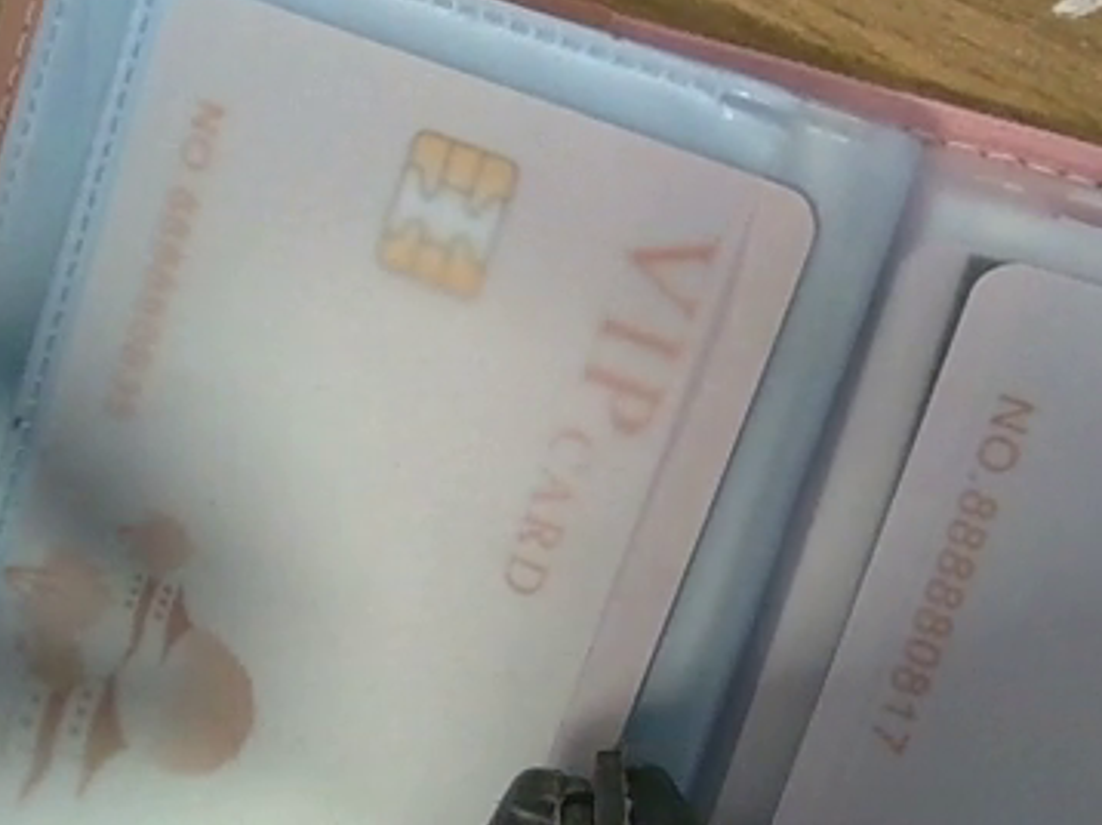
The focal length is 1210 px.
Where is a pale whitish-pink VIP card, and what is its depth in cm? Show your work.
Position in the image: (404, 370)
Edge pixels: (25, 471), (632, 692)
Apparent size = √((632 - 25)² + (692 - 471)²) = 646 px
True size ≈ 5.4 cm
Depth = focal length × true size / apparent size = 1210 × 5.4 / 646 = 10.1 cm
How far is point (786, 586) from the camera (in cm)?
8.9
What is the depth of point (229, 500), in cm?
9.7
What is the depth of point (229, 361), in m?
0.10
